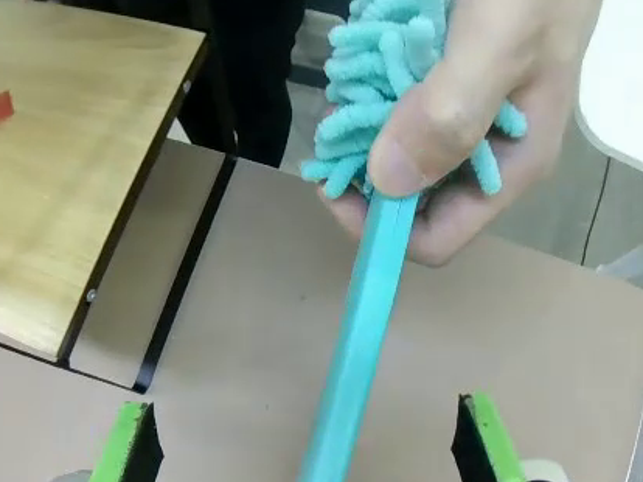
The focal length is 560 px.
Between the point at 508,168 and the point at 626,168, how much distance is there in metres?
1.59

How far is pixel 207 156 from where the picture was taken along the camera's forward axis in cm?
45.8

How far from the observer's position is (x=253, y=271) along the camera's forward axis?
0.43 meters

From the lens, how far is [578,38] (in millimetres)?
151

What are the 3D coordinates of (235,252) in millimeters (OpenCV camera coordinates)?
(-67, 9, 433)

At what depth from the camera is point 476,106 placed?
0.13 m

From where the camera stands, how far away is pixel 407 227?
147 mm

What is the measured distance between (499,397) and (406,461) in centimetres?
8.7

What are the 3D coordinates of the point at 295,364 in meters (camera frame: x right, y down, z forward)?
(-0.018, 0.091, 0.407)

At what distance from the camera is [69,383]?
0.39 meters

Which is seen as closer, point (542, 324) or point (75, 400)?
point (75, 400)

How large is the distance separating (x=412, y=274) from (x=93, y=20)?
0.29m

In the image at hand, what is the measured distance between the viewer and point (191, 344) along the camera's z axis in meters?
0.41

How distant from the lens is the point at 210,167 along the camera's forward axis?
17.92 inches

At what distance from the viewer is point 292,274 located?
1.409 feet

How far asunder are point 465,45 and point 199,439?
0.34 meters

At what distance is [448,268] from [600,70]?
0.29m

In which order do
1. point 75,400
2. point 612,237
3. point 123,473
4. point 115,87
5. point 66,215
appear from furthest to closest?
1. point 612,237
2. point 75,400
3. point 115,87
4. point 66,215
5. point 123,473

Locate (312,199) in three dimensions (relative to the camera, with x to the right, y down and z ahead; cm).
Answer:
(-0.7, -3.3, 45.0)

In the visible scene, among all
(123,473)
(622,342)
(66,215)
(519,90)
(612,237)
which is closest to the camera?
(123,473)

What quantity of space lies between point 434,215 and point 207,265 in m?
0.29
